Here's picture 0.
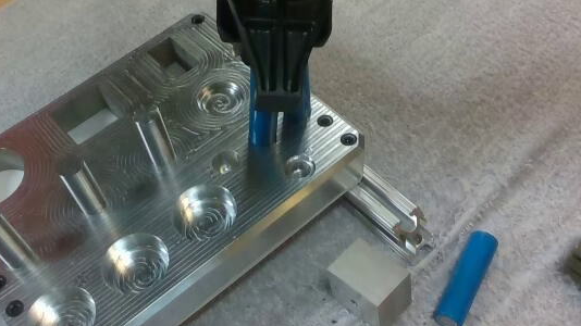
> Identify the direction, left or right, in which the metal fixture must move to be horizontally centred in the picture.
Right
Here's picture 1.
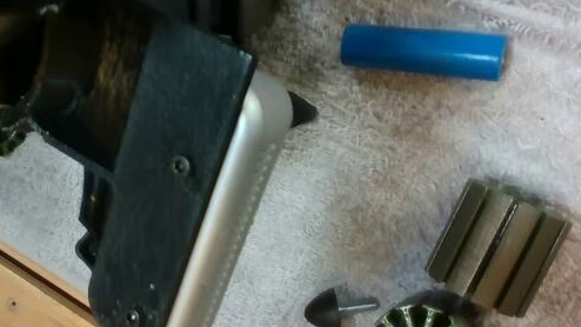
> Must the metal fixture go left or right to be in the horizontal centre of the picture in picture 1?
Left
